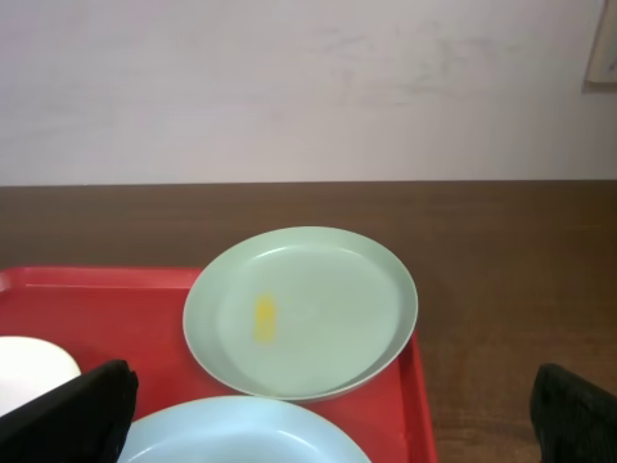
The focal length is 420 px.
From the camera's view, does the gripper sit left or right of the red tray near <104, 310>?
Answer:
right
is the green plate near <301, 314> on the left of the claw? (Y/N)
Answer:
Y
